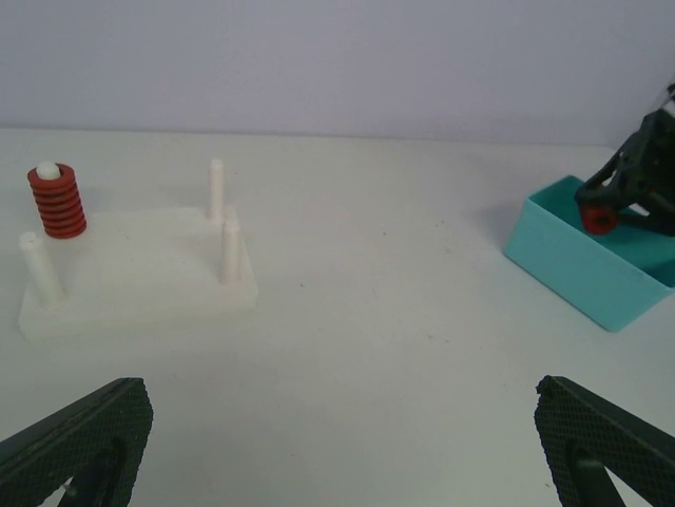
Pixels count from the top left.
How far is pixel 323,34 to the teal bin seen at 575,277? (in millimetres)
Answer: 374 mm
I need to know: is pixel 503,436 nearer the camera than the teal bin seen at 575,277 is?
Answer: yes
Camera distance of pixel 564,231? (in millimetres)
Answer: 377 mm
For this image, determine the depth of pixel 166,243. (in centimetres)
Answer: 34.2 cm
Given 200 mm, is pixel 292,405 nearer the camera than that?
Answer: no
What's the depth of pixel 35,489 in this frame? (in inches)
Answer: 2.5 in
